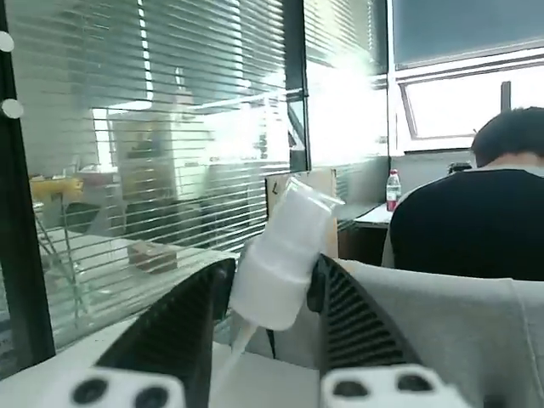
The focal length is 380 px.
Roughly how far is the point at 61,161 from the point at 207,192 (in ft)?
1.232

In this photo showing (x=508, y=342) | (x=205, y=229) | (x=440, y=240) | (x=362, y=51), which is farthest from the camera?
(x=362, y=51)

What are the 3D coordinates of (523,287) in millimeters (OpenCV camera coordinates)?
(254, 87, 401)

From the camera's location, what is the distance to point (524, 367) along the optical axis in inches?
16.67

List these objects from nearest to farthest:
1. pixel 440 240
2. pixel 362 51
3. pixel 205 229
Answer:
pixel 440 240
pixel 205 229
pixel 362 51

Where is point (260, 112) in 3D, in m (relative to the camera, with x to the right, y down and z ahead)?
(-0.061, -0.286, 1.197)

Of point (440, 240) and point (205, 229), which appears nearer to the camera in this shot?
point (440, 240)

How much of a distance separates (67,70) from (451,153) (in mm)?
1842

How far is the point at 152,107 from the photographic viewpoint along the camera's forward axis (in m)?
0.877

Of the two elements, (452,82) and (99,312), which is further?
(452,82)

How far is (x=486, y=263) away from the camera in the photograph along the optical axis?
2.168ft

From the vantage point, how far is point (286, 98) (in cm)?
130.7

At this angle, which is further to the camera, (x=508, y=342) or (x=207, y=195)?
(x=207, y=195)

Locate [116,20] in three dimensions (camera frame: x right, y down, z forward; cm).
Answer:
(-33.9, -38.1, 79.8)

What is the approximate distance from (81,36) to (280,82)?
0.662 metres

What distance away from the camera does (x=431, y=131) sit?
2.045 meters

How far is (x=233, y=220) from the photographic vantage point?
110.7cm

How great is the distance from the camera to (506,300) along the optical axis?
0.410 metres

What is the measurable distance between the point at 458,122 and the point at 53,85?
1856mm

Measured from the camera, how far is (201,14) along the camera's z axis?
0.996 m

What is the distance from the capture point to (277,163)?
1.276 metres

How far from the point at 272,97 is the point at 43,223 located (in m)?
0.781

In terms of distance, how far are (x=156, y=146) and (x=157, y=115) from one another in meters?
0.073
